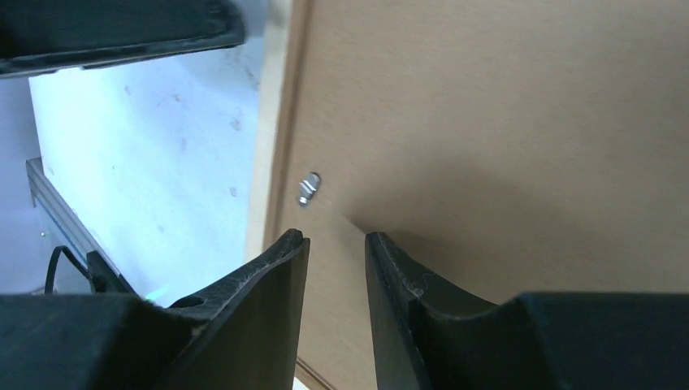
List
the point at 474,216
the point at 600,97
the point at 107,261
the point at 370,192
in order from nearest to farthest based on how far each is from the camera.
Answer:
the point at 600,97, the point at 474,216, the point at 370,192, the point at 107,261

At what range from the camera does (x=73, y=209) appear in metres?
0.46

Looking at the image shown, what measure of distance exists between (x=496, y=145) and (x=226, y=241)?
0.20 m

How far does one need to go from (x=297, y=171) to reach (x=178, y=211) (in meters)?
0.15

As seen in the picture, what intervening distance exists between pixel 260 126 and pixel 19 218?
1.916 ft

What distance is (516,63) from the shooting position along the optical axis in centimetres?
10.9

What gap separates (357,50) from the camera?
0.463ft

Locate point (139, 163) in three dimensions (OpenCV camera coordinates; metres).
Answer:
(-0.176, -0.027, 0.304)

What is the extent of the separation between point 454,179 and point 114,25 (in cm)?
12.7

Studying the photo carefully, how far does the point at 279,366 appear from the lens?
0.300 feet

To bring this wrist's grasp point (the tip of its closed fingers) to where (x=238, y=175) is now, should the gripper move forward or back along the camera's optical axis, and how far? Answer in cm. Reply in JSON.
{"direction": "forward", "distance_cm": 7.4}

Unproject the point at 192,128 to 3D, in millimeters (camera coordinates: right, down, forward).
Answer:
(-102, -45, 240)

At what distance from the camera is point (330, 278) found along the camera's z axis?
0.613 ft

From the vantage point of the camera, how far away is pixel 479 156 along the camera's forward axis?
123 millimetres

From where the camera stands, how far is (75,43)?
0.11 metres

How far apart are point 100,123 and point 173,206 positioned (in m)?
0.13

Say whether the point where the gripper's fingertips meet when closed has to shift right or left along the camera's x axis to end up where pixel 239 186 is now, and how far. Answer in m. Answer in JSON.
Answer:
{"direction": "left", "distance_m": 0.063}

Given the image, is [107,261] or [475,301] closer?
[475,301]

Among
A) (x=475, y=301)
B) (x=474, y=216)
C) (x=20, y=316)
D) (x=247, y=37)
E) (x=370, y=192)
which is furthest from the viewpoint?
(x=247, y=37)

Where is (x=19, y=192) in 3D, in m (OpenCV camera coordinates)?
(-0.481, -0.004, 0.519)

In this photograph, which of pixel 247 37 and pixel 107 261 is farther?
pixel 107 261

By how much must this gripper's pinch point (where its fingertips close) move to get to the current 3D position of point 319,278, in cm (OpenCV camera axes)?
(-0.9, 2.7, 4.2)

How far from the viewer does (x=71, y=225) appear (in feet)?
1.55

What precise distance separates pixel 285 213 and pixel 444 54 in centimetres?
11.5

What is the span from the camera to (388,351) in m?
0.09

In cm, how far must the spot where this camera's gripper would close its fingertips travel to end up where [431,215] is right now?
4.1

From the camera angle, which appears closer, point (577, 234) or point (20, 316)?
point (20, 316)
